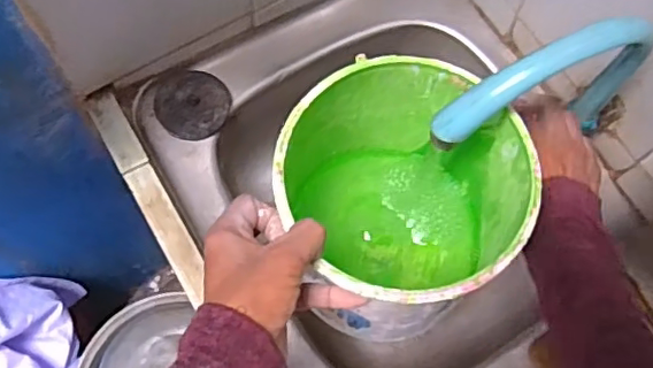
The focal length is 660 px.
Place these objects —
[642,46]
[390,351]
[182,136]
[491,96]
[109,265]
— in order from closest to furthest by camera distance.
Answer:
1. [491,96]
2. [642,46]
3. [182,136]
4. [390,351]
5. [109,265]

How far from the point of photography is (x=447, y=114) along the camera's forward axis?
0.437 meters

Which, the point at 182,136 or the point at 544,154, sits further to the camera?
the point at 182,136

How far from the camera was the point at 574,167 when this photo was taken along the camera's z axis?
536mm

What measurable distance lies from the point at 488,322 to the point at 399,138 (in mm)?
269

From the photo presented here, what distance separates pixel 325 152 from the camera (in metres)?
0.573

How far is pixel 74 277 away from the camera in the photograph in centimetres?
106.6

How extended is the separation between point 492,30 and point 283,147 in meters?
0.423

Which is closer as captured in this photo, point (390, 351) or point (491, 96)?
point (491, 96)

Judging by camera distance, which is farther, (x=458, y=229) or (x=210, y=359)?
(x=458, y=229)

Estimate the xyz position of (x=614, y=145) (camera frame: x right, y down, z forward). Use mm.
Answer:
(301, -40, 687)

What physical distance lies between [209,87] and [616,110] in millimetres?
419

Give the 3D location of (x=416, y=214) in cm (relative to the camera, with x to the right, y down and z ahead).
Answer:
(8.2, 2.8, 59.5)

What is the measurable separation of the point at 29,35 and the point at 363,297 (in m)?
0.381

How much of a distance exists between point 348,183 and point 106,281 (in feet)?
2.124

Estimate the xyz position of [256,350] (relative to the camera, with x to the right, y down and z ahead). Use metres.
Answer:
(-0.038, 0.091, 0.358)

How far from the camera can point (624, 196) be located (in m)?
0.695

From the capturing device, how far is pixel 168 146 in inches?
26.99

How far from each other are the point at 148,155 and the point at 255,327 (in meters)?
0.361

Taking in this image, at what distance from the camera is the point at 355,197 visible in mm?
615

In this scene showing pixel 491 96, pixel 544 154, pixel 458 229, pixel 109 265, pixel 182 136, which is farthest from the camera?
pixel 109 265

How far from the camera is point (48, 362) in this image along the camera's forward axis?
0.969 metres

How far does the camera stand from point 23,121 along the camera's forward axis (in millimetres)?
661
